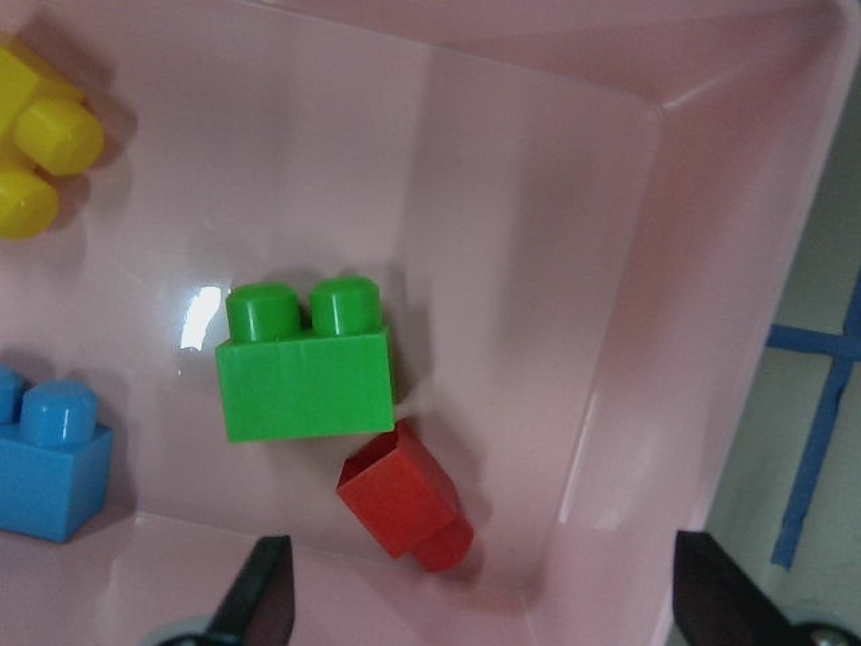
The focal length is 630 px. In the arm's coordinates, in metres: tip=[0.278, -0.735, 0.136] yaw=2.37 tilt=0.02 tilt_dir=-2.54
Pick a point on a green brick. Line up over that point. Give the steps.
Green brick: at (293, 382)
Going straight down, the gripper lands at: (460, 432)
Offset right in the image ≈ -0.063 m
Offset up in the image ≈ 0.030 m
Image right, in the arm's axes = (cos(yaw), sin(yaw)) = (cos(2.37), sin(2.37)) = (-0.717, 0.697)
Image up, in the arm's axes = (-sin(yaw), cos(yaw)) = (-0.697, -0.717)
Move = offset right × image right + offset up × image up = -0.063 × (-0.717, 0.697) + 0.030 × (-0.697, -0.717) = (0.024, -0.065) m
Target = tip + move = (0.278, -0.735) + (0.024, -0.065) = (0.302, -0.800) m
Length of the move = √(0.024² + (-0.065)²) = 0.069 m
Lined up to begin with (within 0.02 m)? 0.069 ≥ 0.02, so no
